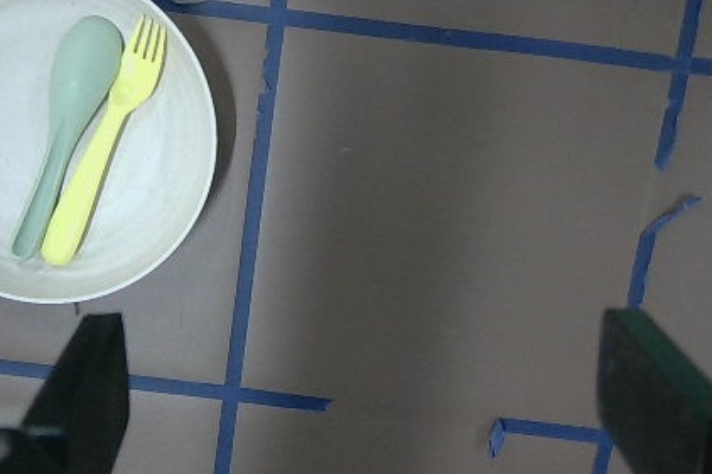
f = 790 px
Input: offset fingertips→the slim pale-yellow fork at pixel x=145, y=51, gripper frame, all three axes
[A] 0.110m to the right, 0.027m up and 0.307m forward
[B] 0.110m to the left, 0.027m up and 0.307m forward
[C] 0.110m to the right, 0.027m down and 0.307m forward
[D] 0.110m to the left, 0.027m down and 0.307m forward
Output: B
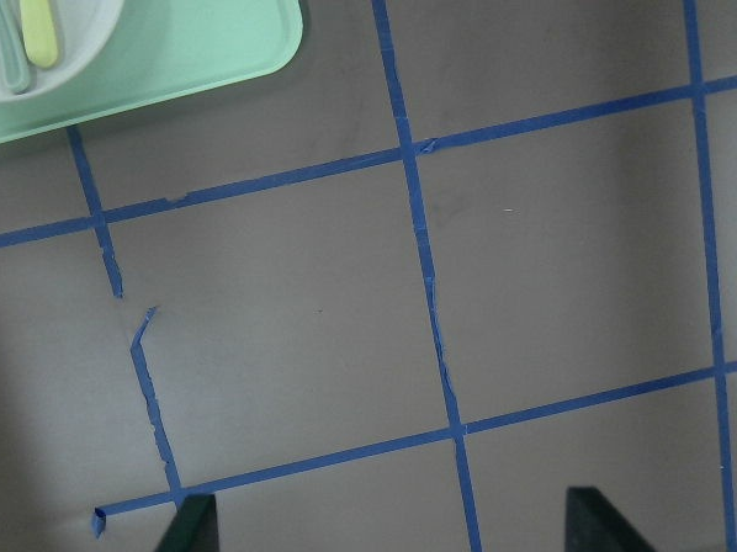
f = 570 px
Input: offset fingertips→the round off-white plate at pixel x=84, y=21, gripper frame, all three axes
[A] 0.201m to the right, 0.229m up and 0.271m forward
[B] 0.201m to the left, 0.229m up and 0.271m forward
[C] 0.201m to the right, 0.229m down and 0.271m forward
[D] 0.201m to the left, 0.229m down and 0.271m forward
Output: B
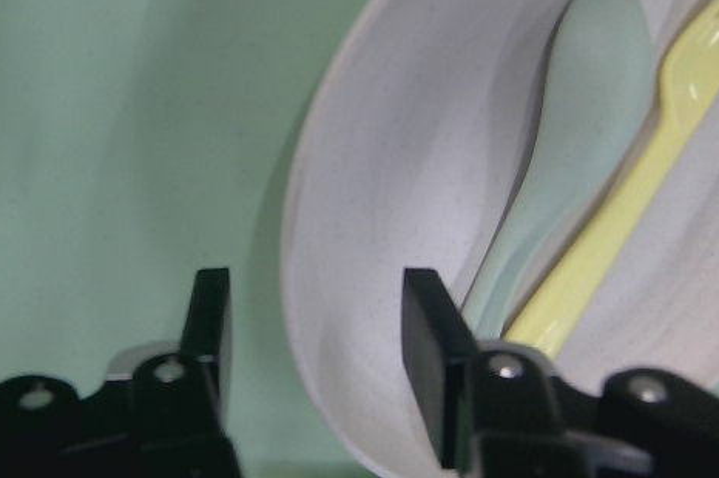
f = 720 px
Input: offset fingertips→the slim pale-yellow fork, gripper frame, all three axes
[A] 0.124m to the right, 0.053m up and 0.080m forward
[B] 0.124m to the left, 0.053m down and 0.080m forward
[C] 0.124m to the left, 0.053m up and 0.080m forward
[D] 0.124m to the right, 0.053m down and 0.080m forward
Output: A
